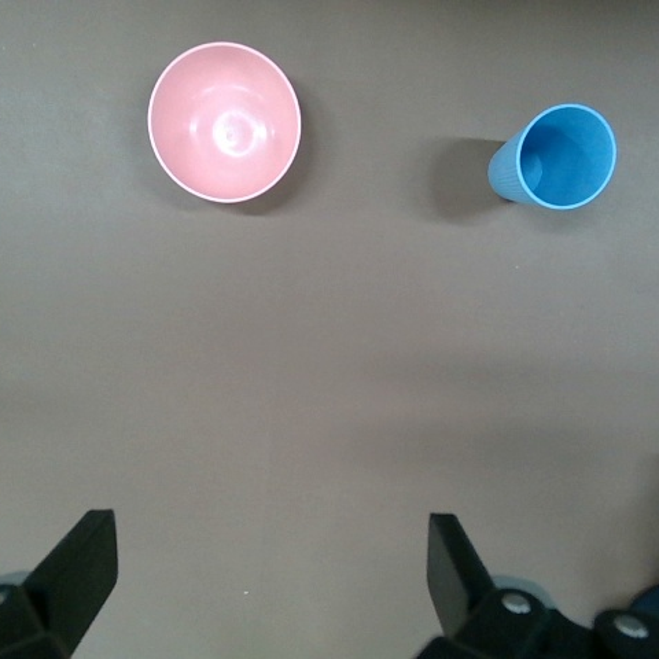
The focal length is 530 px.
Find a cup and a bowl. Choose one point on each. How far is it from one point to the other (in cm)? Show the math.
Cup: pixel (562, 155), depth ≈ 49.4 cm
Bowl: pixel (223, 122), depth ≈ 50.6 cm
Difference across the image ≈ 32.1 cm
Depth difference = 50.6 - 49.4 = 1.2 cm
Straight-line distance = sqrt(difference across the image^2 + depth difference^2) = sqrt(32.1^2 + 1.2^2) = 32.1 cm
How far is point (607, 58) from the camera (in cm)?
51.5
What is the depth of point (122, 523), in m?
0.597
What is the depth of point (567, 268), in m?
0.553
